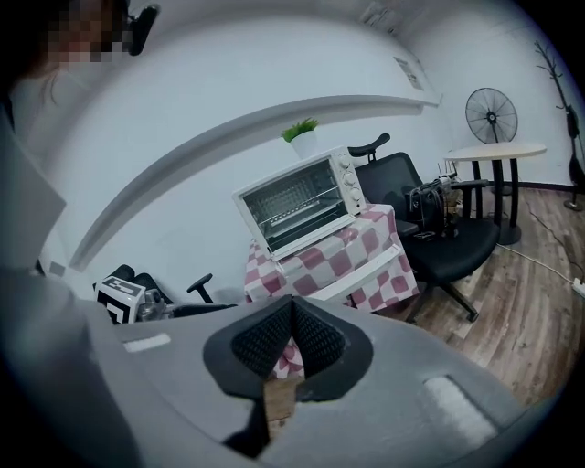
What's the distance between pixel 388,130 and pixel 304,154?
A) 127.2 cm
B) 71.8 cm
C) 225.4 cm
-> A)
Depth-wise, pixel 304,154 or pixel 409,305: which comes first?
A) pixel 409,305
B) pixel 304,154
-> B)
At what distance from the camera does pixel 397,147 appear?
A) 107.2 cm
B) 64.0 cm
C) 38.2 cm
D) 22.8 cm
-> A)
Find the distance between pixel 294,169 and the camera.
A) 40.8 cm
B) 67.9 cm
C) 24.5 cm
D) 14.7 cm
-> A)
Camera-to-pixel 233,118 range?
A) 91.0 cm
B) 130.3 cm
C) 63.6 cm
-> C)
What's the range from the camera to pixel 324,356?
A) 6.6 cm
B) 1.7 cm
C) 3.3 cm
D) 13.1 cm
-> A)
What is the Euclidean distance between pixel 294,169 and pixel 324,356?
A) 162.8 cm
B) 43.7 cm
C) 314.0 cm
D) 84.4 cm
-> B)
